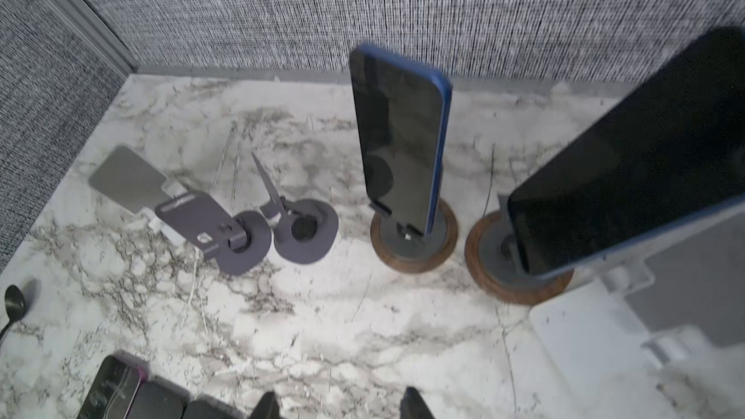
Sweeping across the image from its right edge, which of the blue phone at column 402, row 140 or the tilted phone at column 637, row 160 would the gripper draw level with first? Answer in JSON.
=> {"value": "the tilted phone"}
Suppose the robot picks up the tilted phone at column 637, row 160, then the blue phone at column 402, row 140. Which way does its hand move between the picks, right or left? Answer in JSON.
=> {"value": "left"}
